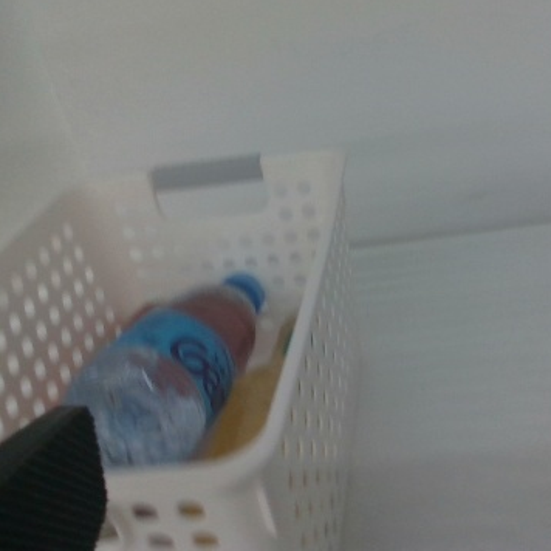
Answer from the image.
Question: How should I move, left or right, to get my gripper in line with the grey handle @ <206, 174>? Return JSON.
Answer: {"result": "left"}

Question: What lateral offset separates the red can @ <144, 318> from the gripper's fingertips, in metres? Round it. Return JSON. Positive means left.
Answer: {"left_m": 0.11}

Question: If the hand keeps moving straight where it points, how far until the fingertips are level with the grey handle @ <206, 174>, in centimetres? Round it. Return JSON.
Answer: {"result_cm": 33}

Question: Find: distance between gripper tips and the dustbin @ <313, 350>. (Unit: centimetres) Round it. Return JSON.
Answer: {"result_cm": 15}

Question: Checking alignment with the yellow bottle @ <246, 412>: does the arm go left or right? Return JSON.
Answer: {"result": "left"}

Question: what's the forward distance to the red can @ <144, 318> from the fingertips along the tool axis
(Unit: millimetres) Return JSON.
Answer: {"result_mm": 225}

